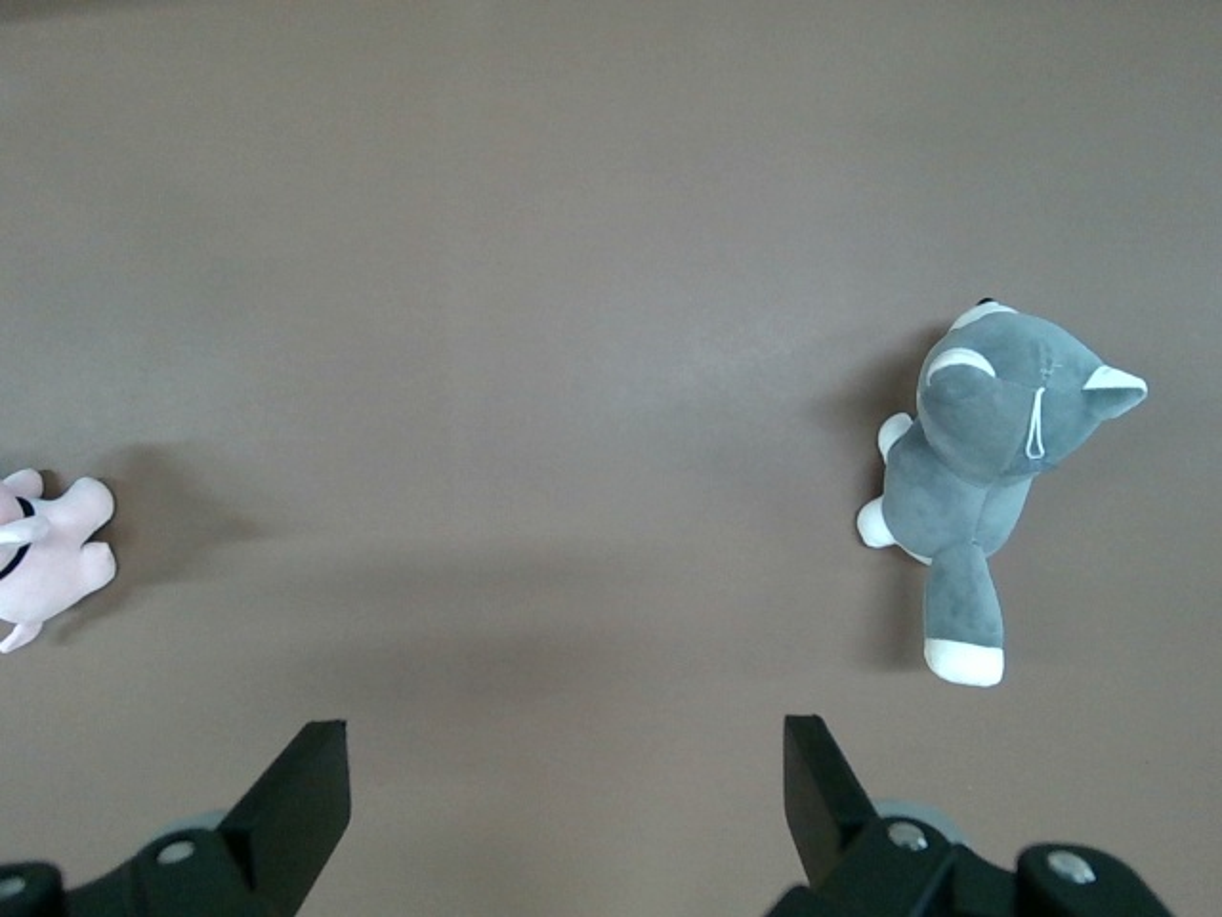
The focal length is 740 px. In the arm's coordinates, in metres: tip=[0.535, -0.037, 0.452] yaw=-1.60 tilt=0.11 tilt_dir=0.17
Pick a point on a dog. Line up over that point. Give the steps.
Dog: at (984, 480)
Spot straight below the gripper: (610, 527)
Gap right in the picture ≈ 0.261 m
Gap up in the picture ≈ 0.041 m
Picture right, in the arm's axes = (cos(yaw), sin(yaw)) = (cos(-1.60), sin(-1.60)) = (-0.029, -1.000)
Picture up, in the arm's axes = (-sin(yaw), cos(yaw)) = (1.000, -0.029)
Move = gap right · picture right + gap up · picture up = 0.261 · (-0.029, -1.000) + 0.041 · (1.000, -0.029) = (0.033, -0.262) m
Target = tip + move = (0.535, -0.037) + (0.033, -0.262) = (0.568, -0.299) m
Distance to move = √(0.033² + (-0.262)²) = 0.264 m
Lined up to begin with (within 0.02 m)? 0.264 ≥ 0.02, so no
